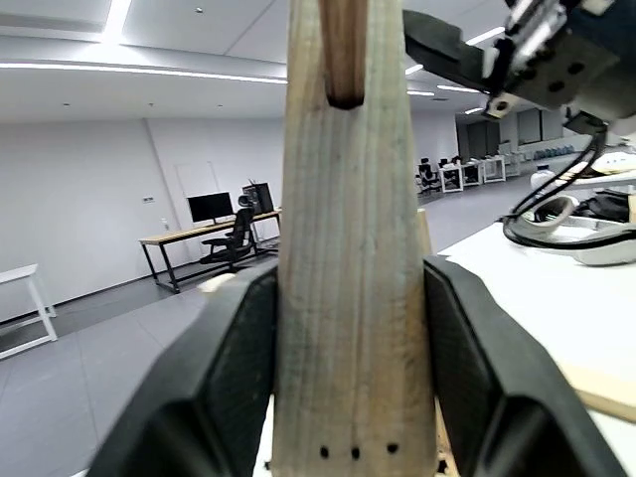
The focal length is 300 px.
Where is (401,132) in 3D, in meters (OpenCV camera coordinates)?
(0.020, -0.034, 0.085)

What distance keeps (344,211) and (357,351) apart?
37 mm

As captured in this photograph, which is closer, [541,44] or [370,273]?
[370,273]

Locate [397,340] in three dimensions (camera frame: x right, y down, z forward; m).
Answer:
(0.017, 0.021, 0.074)

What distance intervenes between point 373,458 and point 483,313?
0.043m

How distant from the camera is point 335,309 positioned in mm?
76

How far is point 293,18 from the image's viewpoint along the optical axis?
0.094m

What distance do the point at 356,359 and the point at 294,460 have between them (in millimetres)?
32

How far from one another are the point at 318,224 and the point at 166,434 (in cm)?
5.5

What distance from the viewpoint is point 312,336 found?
0.076 meters

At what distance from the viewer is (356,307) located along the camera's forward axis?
0.248 ft

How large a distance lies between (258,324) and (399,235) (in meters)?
0.042

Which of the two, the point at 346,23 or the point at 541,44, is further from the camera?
the point at 541,44

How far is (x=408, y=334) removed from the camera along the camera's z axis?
75 mm

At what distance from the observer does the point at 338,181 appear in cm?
8.3

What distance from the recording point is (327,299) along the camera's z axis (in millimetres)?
77

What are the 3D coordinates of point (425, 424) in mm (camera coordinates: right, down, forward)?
(23, 41, 73)

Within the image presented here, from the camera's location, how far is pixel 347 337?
0.245ft

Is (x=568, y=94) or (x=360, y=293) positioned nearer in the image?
(x=360, y=293)

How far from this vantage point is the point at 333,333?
0.075 metres
